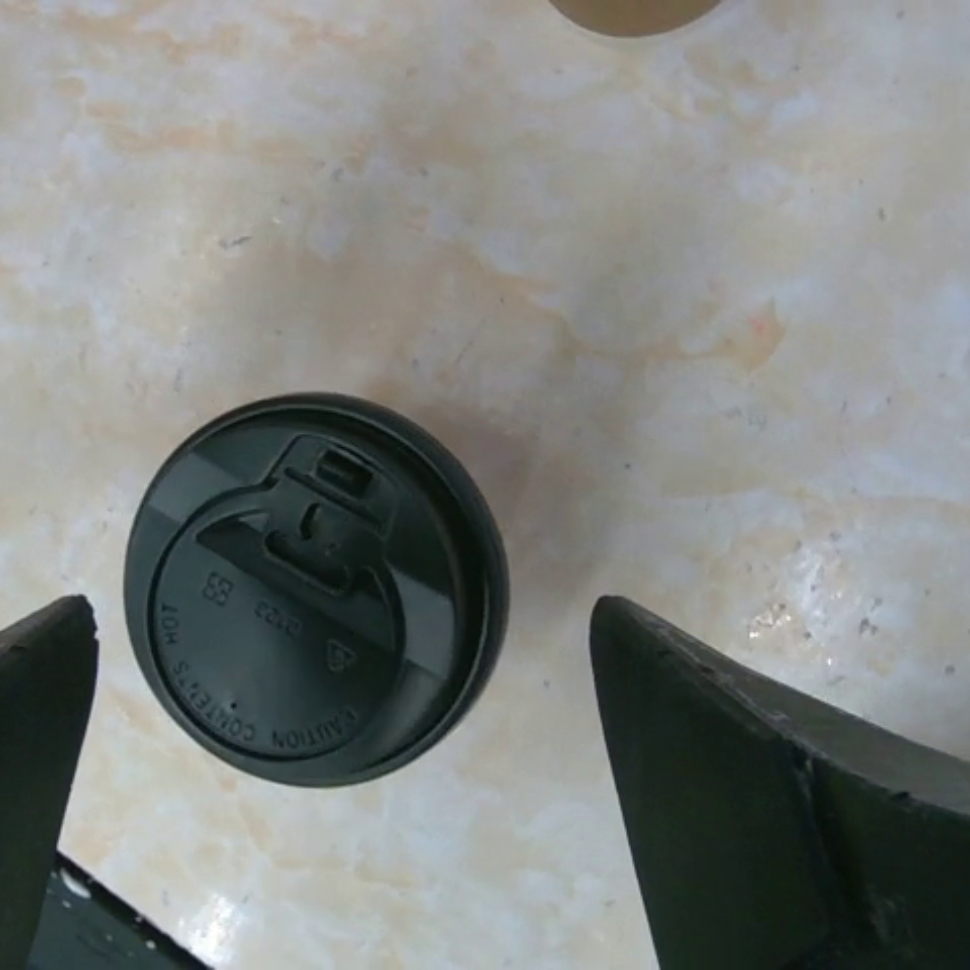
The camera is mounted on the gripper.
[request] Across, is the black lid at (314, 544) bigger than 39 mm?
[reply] yes
